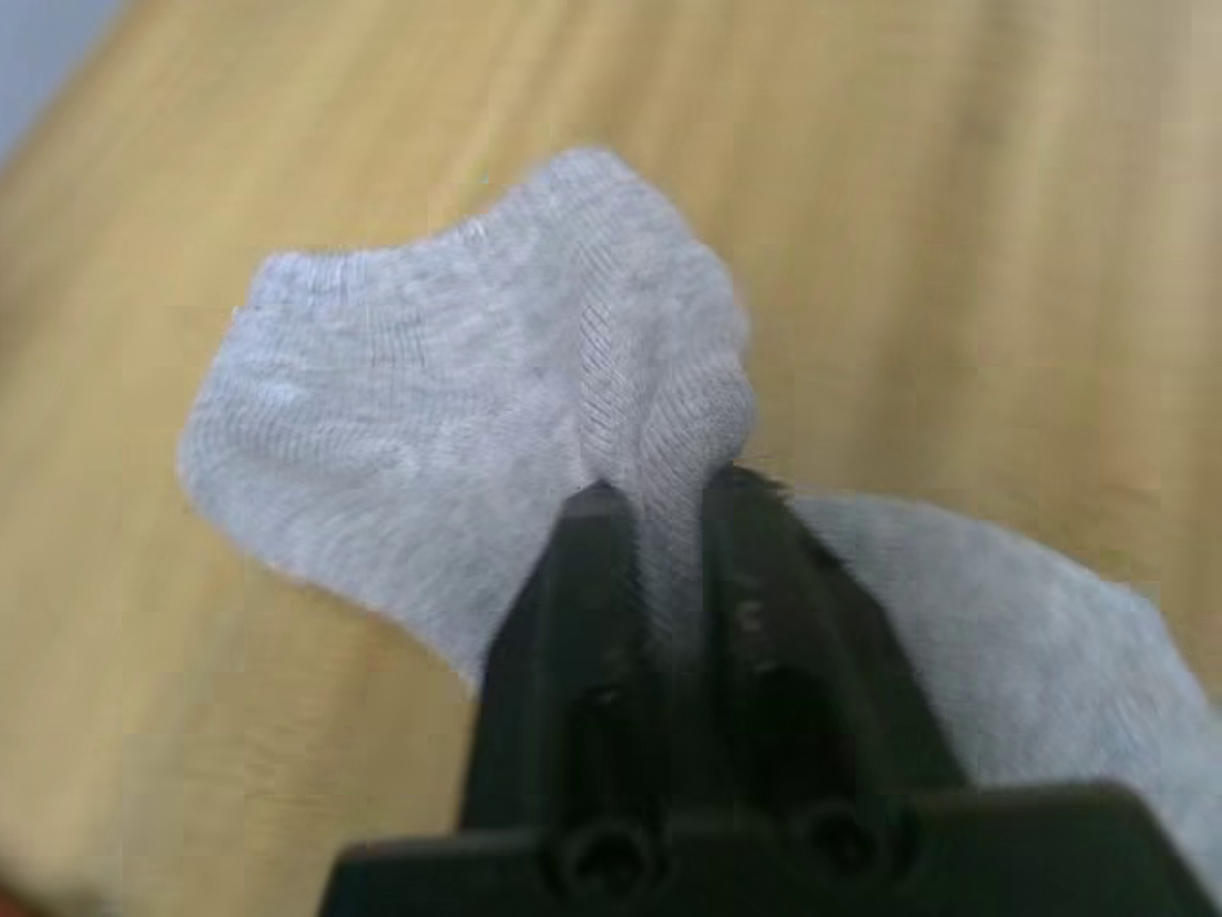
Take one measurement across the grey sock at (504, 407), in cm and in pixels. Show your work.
True size ≈ 8.1 cm
Edges: (386, 614), (637, 176)
Apparent size = √((637 − 386)² + (614 − 176)²) = 505 px
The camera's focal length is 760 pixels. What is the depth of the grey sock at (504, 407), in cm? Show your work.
Distance = focal length × true size / apparent size = 760 × 8.1 / 505 = 12.2 cm
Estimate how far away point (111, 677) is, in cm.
12.0
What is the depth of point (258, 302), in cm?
13.3
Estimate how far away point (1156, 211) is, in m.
0.126
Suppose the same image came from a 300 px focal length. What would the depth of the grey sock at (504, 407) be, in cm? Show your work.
Distance = focal length × true size / apparent size = 300 × 8.1 / 505 = 4.8 cm
